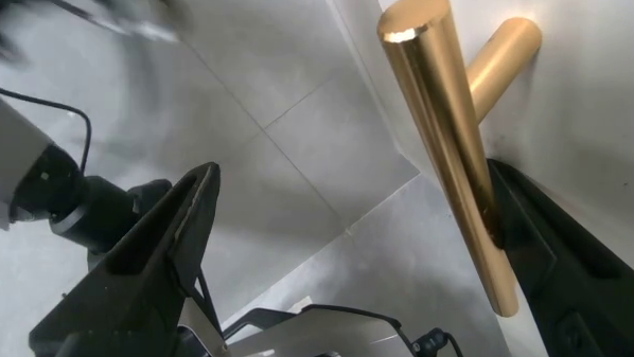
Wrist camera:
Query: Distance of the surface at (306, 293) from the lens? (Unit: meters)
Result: About 0.911 m from the camera.
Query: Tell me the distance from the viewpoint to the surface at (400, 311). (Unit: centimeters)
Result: Somewhere near 73.9 cm.
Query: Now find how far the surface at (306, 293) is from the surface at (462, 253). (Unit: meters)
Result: Just about 0.413 m.
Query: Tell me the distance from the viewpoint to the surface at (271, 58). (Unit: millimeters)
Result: The depth is 603 mm.
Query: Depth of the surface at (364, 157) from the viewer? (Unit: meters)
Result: Roughly 0.792 m.
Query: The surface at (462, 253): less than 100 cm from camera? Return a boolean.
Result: true
